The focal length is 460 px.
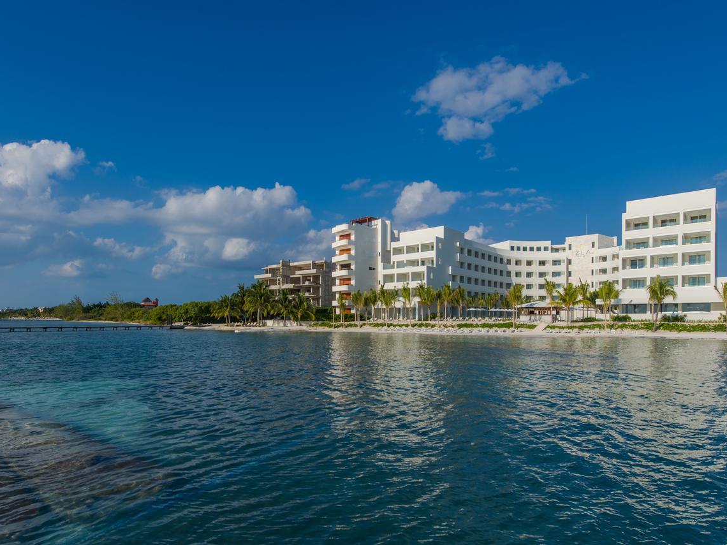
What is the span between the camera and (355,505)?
1108 cm

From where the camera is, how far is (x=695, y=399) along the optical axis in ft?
73.3

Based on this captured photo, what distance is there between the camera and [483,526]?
32.5 ft

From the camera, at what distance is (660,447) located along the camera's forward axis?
15029 mm

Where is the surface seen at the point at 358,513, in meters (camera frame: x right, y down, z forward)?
(-0.10, 5.59, 10.61)

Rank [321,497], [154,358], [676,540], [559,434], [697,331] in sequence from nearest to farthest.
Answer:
[676,540], [321,497], [559,434], [154,358], [697,331]

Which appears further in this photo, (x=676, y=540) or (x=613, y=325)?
(x=613, y=325)

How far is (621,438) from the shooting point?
1599 cm

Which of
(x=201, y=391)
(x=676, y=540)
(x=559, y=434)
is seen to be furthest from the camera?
(x=201, y=391)

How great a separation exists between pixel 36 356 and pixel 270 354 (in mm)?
25910

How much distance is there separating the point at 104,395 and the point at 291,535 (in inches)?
826

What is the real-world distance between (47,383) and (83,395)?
7.07 metres

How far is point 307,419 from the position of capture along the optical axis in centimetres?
1948

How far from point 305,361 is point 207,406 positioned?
63.0ft

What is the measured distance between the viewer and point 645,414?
19511 millimetres

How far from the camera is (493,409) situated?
67.9 feet

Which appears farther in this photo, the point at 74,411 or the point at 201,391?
the point at 201,391

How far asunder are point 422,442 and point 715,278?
3197 inches

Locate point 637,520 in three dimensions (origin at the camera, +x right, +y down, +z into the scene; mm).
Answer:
(6116, 5543, 10043)

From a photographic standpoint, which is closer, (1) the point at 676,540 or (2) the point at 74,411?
(1) the point at 676,540

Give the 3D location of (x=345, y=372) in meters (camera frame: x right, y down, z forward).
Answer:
(-1.30, 7.33, 33.45)

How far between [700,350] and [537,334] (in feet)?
85.9

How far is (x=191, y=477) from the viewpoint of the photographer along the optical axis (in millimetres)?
13045
